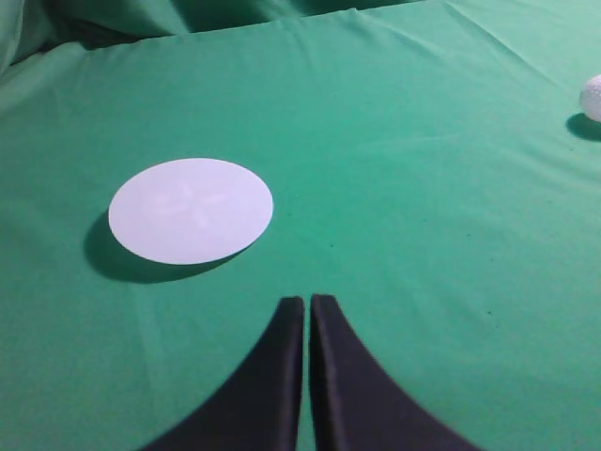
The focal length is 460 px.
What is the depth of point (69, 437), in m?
0.226
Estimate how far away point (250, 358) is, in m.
0.086
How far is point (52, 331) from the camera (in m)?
0.275
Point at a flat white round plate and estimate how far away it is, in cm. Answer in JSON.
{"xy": [190, 209], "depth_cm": 34.2}
